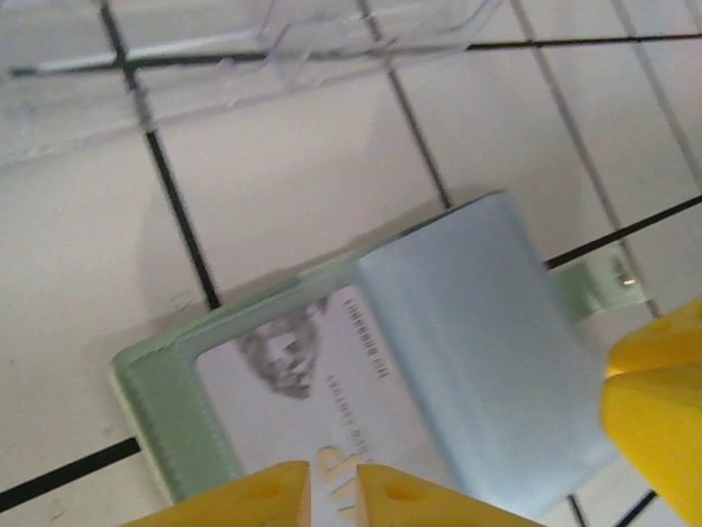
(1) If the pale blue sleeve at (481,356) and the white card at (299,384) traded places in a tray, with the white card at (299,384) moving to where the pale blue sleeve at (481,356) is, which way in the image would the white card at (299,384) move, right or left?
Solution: Right
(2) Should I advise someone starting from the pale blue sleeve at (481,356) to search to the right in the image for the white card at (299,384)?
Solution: No
